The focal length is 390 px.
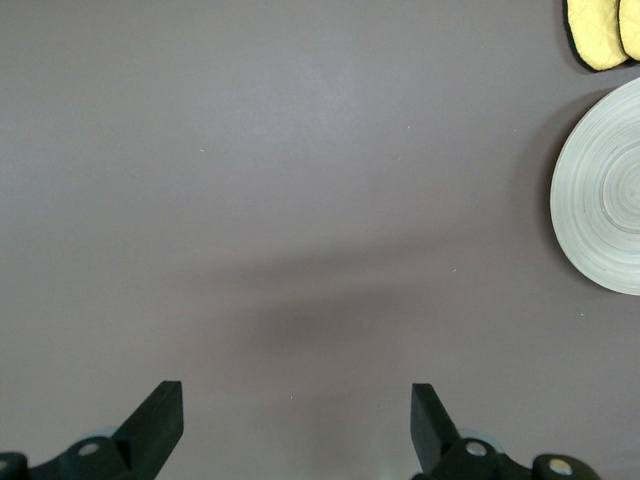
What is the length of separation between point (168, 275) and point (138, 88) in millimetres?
255

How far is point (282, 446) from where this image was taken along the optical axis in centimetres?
61.1

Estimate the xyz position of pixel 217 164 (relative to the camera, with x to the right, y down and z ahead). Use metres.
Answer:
(-0.143, -0.108, 0.525)

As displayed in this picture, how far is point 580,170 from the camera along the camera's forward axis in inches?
20.28

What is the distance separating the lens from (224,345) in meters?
0.576

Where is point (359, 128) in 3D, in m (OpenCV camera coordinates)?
(0.049, -0.155, 0.519)

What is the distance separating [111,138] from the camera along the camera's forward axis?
517 mm

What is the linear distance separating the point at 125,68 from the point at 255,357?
436 mm

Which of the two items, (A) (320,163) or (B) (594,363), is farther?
(B) (594,363)

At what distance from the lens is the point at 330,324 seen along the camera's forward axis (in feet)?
1.877

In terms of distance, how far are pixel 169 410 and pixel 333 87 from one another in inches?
18.17

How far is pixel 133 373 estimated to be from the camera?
583 mm

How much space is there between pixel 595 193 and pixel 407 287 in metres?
0.286

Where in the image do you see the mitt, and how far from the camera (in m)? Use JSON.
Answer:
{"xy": [600, 30], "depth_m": 0.482}

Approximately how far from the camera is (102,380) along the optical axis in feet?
1.918

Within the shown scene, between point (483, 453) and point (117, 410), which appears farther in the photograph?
point (117, 410)

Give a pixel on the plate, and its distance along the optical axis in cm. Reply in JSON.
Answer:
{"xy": [605, 199], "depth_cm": 53.0}

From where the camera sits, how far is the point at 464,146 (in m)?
0.527

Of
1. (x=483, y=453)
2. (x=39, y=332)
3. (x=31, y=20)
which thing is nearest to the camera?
(x=483, y=453)
